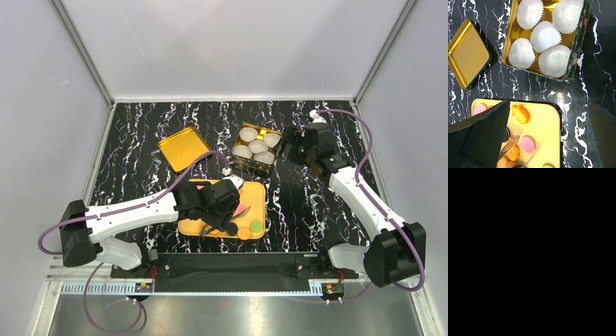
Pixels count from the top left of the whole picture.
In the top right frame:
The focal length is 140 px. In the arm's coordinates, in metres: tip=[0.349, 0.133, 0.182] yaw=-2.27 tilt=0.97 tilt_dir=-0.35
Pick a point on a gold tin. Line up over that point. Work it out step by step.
Gold tin: at (574, 68)
Where the gripper would land: (583, 95)
Offset right in the image ≈ -0.016 m
Offset up in the image ≈ 0.058 m
Image right, in the arm's axes = (cos(yaw), sin(yaw)) = (cos(-2.27), sin(-2.27)) = (-0.644, -0.765)
Image up, in the arm's axes = (-sin(yaw), cos(yaw)) = (0.765, -0.644)
Move = offset right × image right + offset up × image up = -0.016 × (-0.644, -0.765) + 0.058 × (0.765, -0.644) = (0.055, -0.025) m
Target = tip + move = (0.349, 0.133) + (0.055, -0.025) = (0.404, 0.108) m
Length of the move = √(0.055² + (-0.025)²) = 0.060 m
Already lined up (within 0.02 m)? 0.060 ≥ 0.02, so no
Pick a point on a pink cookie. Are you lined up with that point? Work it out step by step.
Pink cookie: at (528, 143)
Where the gripper would land: (583, 95)
Offset right in the image ≈ -0.146 m
Offset up in the image ≈ -0.132 m
Image right, in the arm's axes = (cos(yaw), sin(yaw)) = (cos(-2.27), sin(-2.27)) = (-0.644, -0.765)
Image up, in the arm's axes = (-sin(yaw), cos(yaw)) = (0.765, -0.644)
Move = offset right × image right + offset up × image up = -0.146 × (-0.644, -0.765) + (-0.132) × (0.765, -0.644) = (-0.007, 0.197) m
Target = tip + move = (0.349, 0.133) + (-0.007, 0.197) = (0.342, 0.330) m
Length of the move = √((-0.007)² + 0.197²) = 0.197 m
Lined up (within 0.02 m)? 0.197 ≥ 0.02, so no
